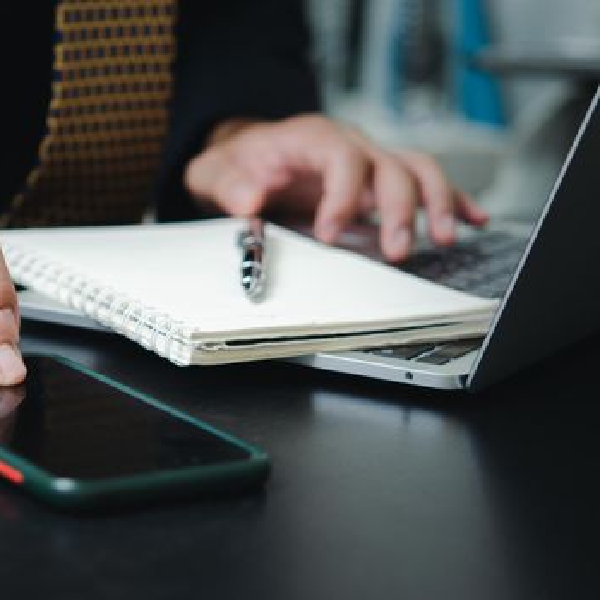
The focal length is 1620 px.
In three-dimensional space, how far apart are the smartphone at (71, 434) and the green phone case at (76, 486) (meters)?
0.038 m
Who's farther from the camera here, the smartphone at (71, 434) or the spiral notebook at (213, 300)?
the spiral notebook
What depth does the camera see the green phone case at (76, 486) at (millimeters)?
533 mm
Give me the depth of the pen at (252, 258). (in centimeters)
75.6 cm
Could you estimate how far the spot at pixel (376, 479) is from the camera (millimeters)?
582 mm
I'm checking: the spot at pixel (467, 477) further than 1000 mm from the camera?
no
